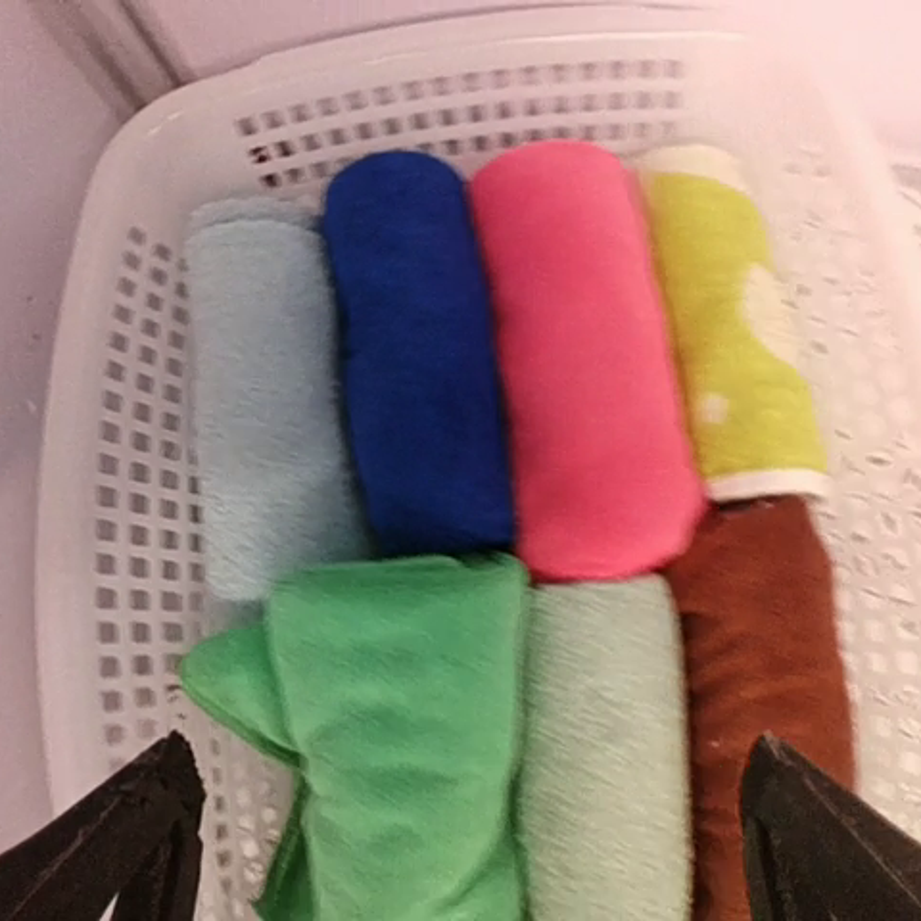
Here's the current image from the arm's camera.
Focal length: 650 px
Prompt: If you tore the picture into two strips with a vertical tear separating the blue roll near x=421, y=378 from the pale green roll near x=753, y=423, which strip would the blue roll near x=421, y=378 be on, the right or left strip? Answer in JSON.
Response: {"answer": "left"}

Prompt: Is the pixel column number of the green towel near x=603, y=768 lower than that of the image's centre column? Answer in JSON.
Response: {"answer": "no"}

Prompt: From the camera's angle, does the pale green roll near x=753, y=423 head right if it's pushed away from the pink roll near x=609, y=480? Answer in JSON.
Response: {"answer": "yes"}

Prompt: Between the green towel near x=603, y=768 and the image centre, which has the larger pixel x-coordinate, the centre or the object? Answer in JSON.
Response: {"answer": "the object"}

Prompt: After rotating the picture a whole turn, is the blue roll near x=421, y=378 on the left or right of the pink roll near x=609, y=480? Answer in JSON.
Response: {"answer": "left"}

